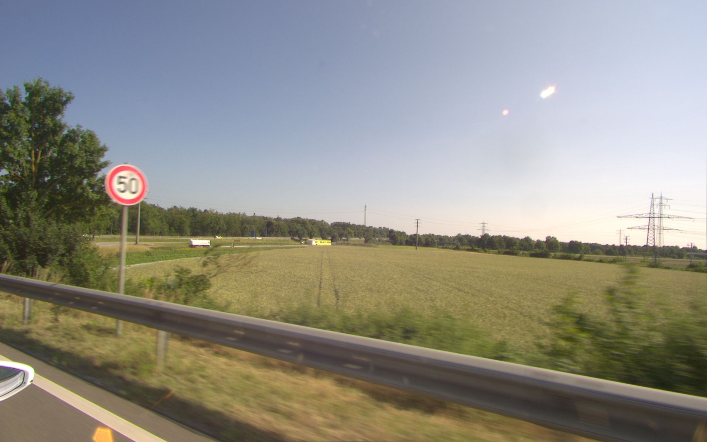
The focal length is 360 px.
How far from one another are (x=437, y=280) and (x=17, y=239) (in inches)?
1366

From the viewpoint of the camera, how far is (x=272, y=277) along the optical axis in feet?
113

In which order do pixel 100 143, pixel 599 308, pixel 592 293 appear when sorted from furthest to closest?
pixel 592 293 → pixel 599 308 → pixel 100 143

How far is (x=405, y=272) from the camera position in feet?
154

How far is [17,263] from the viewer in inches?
482

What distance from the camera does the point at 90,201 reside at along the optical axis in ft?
50.0

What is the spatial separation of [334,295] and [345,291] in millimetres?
1772

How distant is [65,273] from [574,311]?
25.8m

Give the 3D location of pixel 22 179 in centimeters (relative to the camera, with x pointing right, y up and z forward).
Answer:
(-1333, 185, 1452)

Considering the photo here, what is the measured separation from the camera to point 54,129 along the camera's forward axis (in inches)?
561

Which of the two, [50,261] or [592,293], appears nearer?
[50,261]

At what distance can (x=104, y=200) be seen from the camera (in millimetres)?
15450

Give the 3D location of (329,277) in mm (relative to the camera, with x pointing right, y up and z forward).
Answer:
(-2553, -5051, 38148)

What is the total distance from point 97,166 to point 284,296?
45.7 ft

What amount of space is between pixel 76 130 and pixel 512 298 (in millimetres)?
28157

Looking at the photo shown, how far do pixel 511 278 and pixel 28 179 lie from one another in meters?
44.8

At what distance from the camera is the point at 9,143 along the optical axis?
48.0 feet

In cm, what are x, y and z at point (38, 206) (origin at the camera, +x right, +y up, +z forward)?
(-1199, 76, 1374)

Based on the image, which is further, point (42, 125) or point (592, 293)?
point (592, 293)

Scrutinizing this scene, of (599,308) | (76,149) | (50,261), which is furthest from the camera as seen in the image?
(599,308)

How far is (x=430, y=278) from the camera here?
136 ft

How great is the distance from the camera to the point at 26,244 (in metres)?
12.7

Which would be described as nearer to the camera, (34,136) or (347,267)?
(34,136)
